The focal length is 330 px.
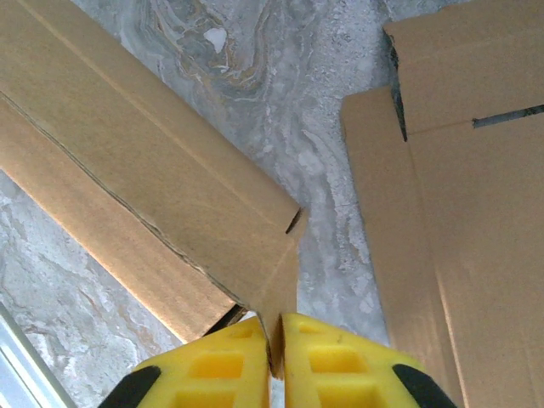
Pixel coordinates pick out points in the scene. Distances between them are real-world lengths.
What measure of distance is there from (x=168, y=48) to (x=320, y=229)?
20.3 centimetres

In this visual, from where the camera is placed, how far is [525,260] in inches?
9.98

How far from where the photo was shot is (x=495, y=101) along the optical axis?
25.1 cm

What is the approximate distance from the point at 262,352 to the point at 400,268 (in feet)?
0.724

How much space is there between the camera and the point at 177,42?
0.930 feet

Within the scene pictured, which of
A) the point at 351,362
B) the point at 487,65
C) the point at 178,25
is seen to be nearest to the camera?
the point at 351,362

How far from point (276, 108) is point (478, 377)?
0.269 m

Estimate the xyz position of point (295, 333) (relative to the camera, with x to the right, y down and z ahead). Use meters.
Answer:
(0.005, 0.030, 0.078)

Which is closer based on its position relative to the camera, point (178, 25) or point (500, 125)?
point (500, 125)

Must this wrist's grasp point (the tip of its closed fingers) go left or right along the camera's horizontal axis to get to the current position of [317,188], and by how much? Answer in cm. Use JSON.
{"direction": "right", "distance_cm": 3.5}

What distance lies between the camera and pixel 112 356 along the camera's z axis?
0.927ft

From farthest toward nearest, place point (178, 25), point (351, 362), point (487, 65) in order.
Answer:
point (178, 25), point (487, 65), point (351, 362)

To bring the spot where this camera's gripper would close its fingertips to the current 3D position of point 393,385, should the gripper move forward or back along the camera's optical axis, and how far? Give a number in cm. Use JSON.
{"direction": "back", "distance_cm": 3.6}

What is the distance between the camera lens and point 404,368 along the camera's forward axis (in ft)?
0.203

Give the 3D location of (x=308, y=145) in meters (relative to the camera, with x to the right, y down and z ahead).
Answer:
(0.030, -0.049, 0.275)

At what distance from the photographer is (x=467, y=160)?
0.841 ft

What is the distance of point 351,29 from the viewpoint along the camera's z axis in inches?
10.81

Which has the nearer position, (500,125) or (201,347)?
(201,347)

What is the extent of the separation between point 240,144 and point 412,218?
15.2 cm

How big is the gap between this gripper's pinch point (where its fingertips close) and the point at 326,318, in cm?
19.3

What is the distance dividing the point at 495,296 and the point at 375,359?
24.7 centimetres

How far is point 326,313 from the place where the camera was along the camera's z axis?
0.893 feet

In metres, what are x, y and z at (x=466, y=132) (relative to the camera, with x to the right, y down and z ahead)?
(0.150, -0.056, 0.256)

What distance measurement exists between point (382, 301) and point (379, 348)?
0.701 ft

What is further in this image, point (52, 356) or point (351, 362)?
point (52, 356)

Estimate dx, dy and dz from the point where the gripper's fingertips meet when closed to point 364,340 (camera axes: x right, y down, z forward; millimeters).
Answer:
(19, -5, -19)

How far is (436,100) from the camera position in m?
0.253
